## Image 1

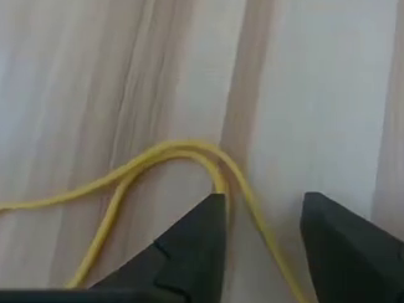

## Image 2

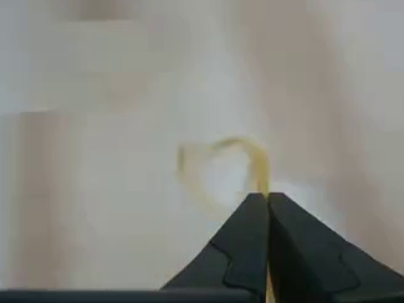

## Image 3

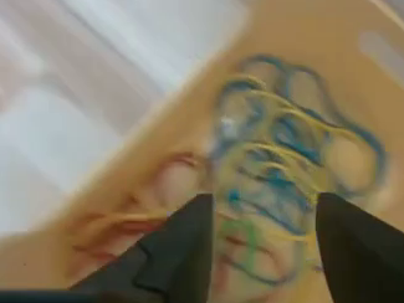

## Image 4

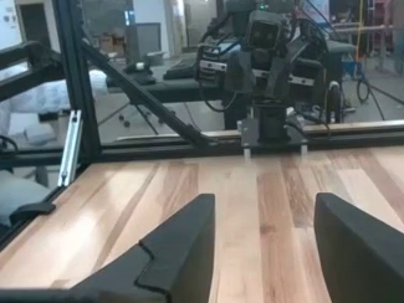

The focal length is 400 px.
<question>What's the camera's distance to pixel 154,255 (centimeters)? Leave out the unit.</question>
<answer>7.0</answer>
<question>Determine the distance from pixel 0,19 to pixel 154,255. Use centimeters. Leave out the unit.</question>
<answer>458.4</answer>
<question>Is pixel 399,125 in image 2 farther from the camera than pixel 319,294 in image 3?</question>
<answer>Yes</answer>
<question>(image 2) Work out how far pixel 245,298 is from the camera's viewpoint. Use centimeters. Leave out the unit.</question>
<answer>3.5</answer>
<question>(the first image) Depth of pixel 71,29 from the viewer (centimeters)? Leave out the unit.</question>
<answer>11.3</answer>
